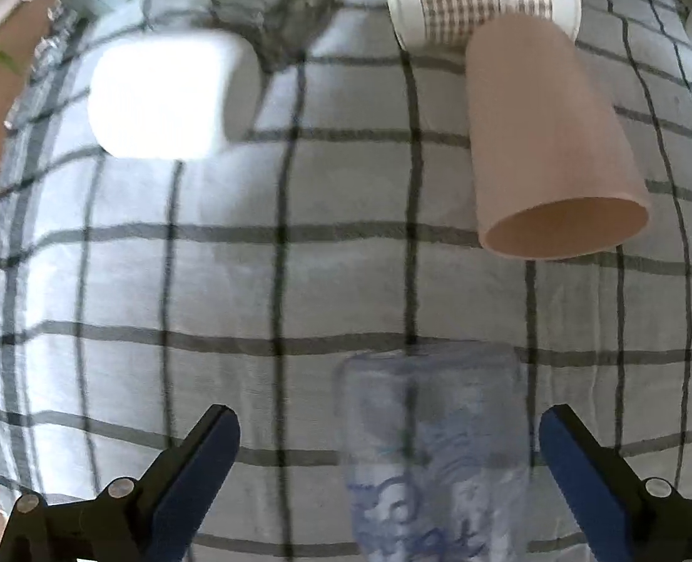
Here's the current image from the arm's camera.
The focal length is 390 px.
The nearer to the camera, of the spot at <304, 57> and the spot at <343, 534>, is the spot at <343, 534>.
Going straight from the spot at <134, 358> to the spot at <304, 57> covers 18.6 cm.
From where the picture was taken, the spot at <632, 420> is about 15.5 cm away.
